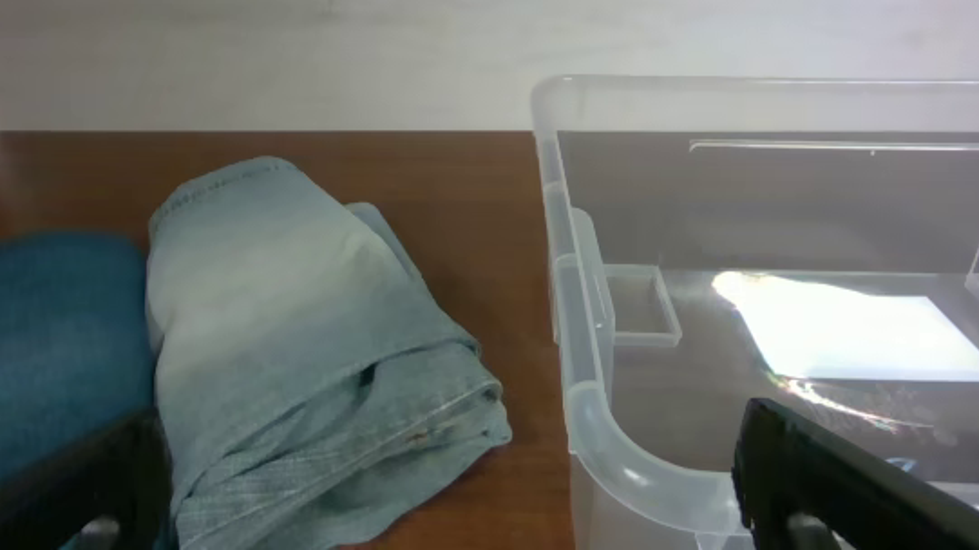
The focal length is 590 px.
**side-to-side offset of the container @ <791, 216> from fingertips
Use centimetres. Round it. Answer in a sentence.**
It comes to 22 centimeters right.

**How much space is there between your fingertips and the light jeans @ <330, 389>? Use centimetres. Round it. Tell me briefly.**
Estimated at 18 centimeters.

**Depth estimate for the container, please. Use centimetres. Round it. Tell me briefly.**
About 38 centimeters from the camera.

